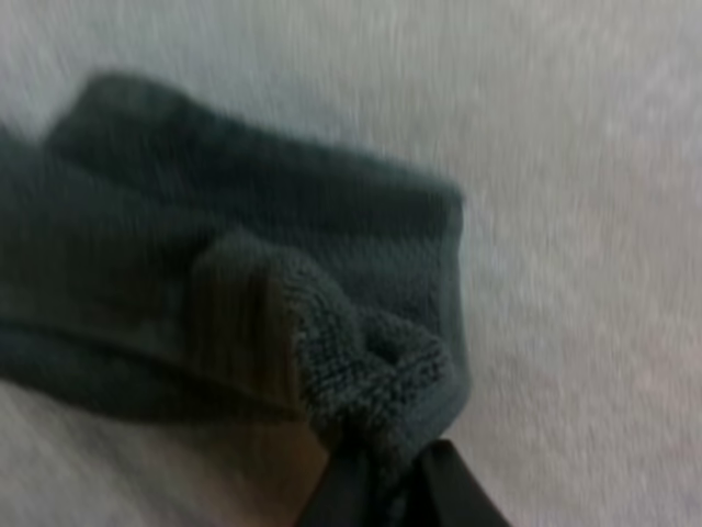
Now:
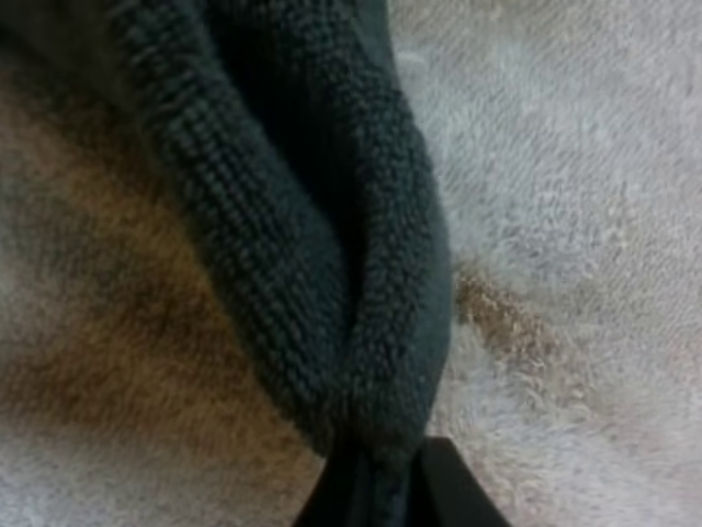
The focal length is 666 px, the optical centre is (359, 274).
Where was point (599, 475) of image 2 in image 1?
out of view
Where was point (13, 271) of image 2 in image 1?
out of view
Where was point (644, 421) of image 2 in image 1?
out of view
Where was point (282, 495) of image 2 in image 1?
out of view
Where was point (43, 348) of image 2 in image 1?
out of view
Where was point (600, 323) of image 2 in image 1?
out of view
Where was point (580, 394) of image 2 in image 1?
out of view
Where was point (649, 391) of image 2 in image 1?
out of view
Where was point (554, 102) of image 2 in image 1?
[521, 503]
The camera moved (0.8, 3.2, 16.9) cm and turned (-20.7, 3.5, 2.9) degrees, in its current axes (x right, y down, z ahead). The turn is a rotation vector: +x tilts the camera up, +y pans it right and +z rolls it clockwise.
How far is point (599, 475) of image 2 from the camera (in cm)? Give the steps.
In image 1: out of view, so can't triangulate
Estimated depth ≈ 22.1 cm
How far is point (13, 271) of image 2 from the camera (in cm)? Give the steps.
In image 1: out of view, so can't triangulate
Estimated depth ≈ 15.0 cm
